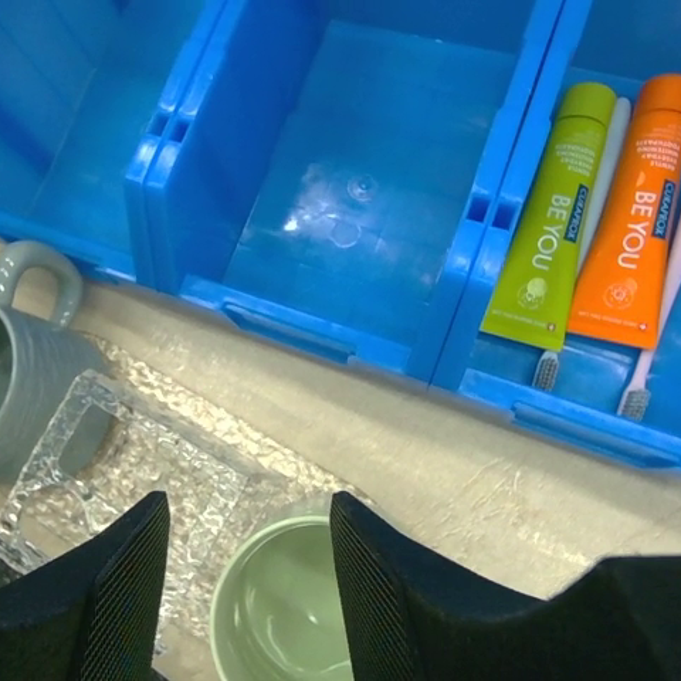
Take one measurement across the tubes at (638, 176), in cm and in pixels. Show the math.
True size: about 14.9 cm
Edge pixels: (611, 340), (655, 77)
Apparent size = sqrt((655 - 611)^2 + (340 - 77)^2) = 267 px
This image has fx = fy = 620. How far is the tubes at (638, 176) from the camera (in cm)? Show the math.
Distance = focal length * true size / apparent size = 620 * 14.9 / 267 = 34.6 cm
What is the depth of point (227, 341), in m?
0.382
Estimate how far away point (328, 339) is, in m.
0.314
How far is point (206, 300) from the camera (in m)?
0.329
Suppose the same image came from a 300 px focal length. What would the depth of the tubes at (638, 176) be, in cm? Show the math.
Distance = focal length * true size / apparent size = 300 * 14.9 / 267 = 16.7 cm
